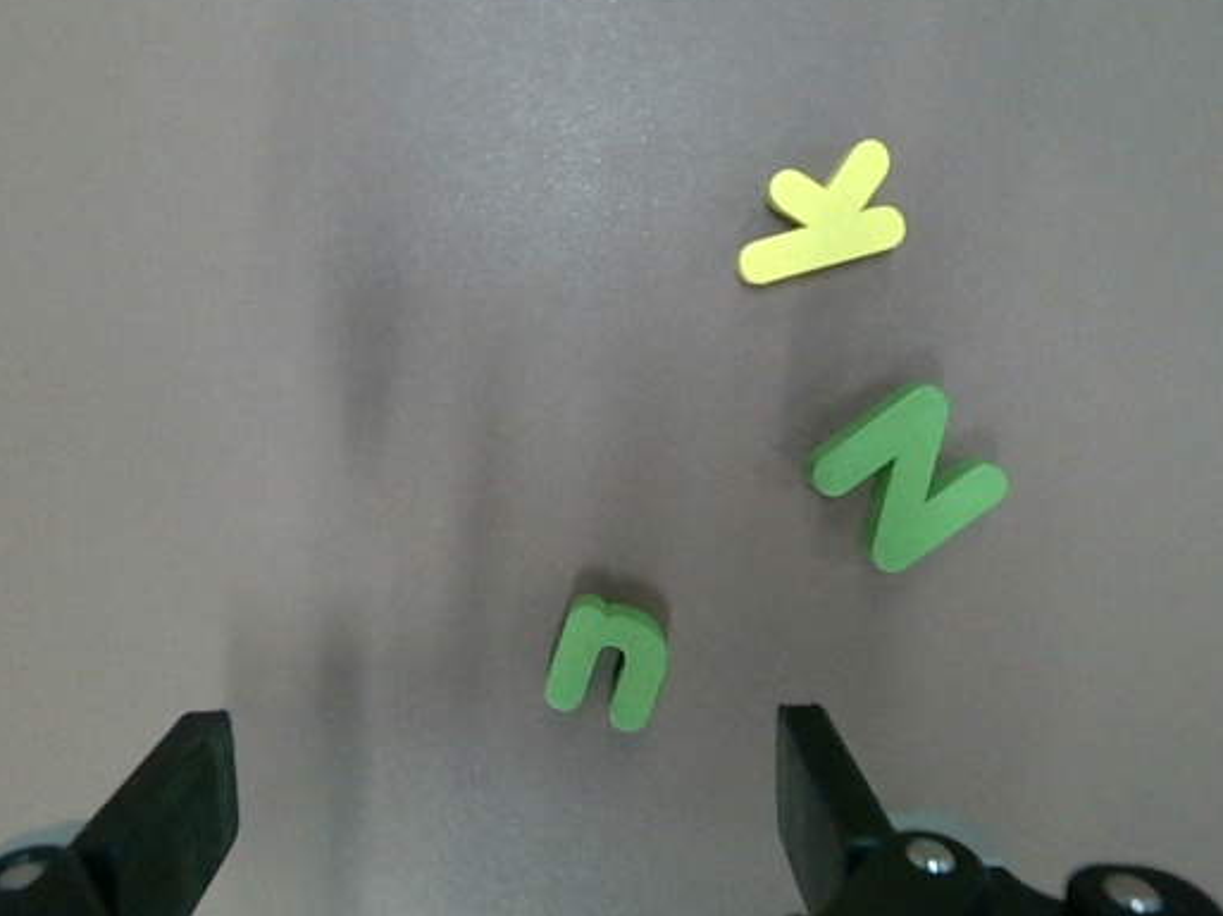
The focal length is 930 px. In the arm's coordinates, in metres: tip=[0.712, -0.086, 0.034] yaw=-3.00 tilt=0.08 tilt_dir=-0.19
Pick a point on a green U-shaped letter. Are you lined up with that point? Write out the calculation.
Green U-shaped letter: pixel (597, 623)
Going straight down, the gripper lands at: (530, 644)
Offset right in the picture ≈ 0.015 m
Offset up in the picture ≈ 0.007 m
Picture right, in the arm's axes = (cos(yaw), sin(yaw)) = (cos(-3.00), sin(-3.00)) = (-0.990, -0.141)
Picture up, in the arm's axes = (-sin(yaw), cos(yaw)) = (0.141, -0.990)
Move = offset right × picture right + offset up × picture up = 0.015 × (-0.990, -0.141) + 0.007 × (0.141, -0.990) = (-0.014, -0.009) m
Target = tip + move = (0.712, -0.086) + (-0.014, -0.009) = (0.698, -0.095) m
Length of the move = √((-0.014)² + (-0.009)²) = 0.017 m
Lined up (within 0.02 m)? 0.017 < 0.02, so yes
